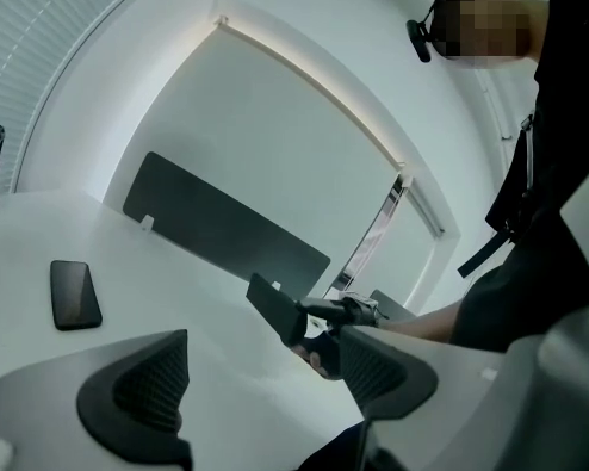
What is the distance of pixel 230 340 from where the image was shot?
0.32 meters

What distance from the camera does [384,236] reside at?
108.2cm

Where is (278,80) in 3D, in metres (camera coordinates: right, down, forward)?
(-0.059, -0.747, 0.720)

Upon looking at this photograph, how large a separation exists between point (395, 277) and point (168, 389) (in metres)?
1.39

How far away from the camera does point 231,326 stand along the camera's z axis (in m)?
0.36

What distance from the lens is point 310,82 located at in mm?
772

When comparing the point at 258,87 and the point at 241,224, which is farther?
the point at 258,87

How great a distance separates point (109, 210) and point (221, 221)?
40.6 cm

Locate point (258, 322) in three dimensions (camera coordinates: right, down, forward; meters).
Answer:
(-0.095, 0.236, 0.446)

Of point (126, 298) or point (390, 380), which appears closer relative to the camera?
point (390, 380)

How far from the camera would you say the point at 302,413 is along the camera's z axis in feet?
0.78

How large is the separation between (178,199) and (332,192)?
707mm

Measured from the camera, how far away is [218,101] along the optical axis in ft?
2.15

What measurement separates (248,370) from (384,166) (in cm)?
116.8

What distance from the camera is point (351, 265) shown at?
107.4 centimetres

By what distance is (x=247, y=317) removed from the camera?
0.44 m

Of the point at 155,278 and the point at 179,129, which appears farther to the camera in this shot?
the point at 179,129
